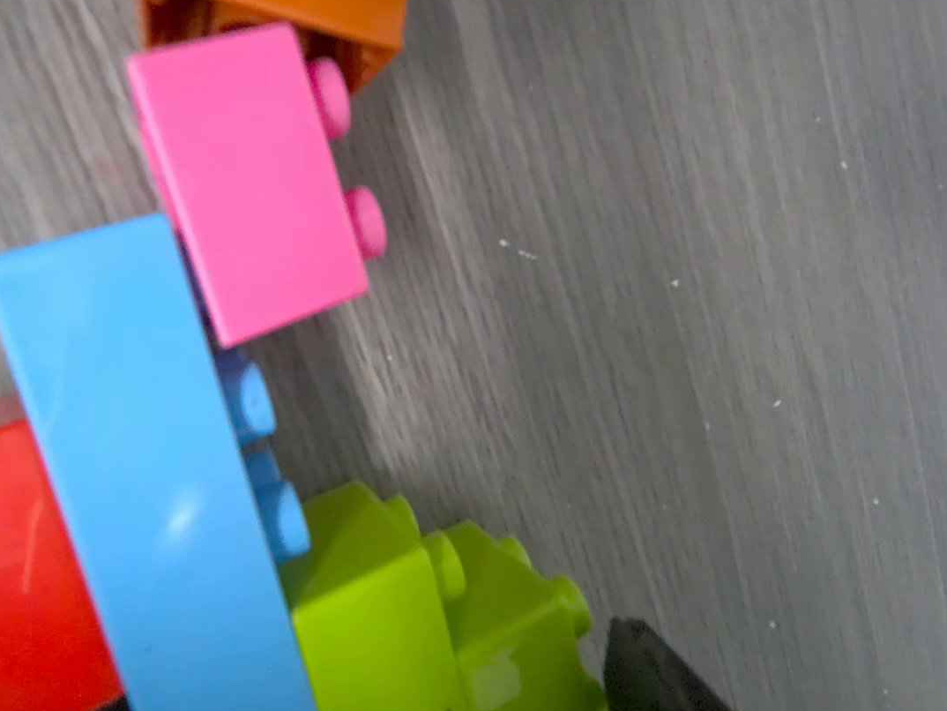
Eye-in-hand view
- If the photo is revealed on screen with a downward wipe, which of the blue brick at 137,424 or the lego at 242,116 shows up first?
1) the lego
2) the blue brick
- 1) the lego
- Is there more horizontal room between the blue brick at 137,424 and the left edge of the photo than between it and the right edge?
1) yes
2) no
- 2) no
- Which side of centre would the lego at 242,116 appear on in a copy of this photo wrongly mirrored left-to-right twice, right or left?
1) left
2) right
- 1) left
